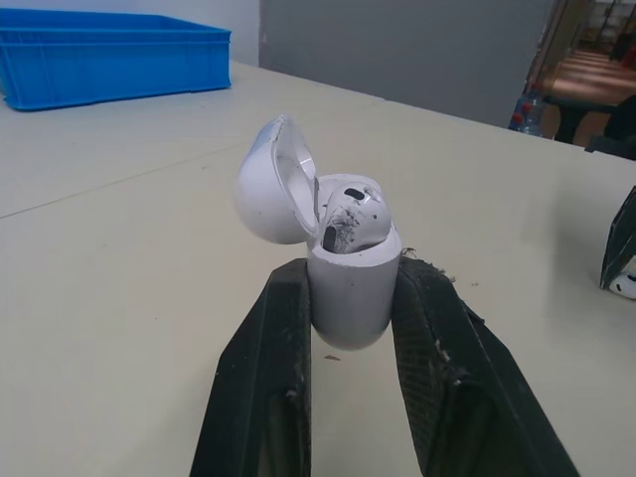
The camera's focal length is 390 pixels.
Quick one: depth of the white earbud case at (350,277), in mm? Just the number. 75
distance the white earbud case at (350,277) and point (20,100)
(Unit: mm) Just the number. 487
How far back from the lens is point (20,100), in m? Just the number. 0.407
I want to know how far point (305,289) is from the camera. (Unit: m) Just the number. 0.076
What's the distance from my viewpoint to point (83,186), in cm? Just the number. 29.3
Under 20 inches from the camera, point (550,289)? yes
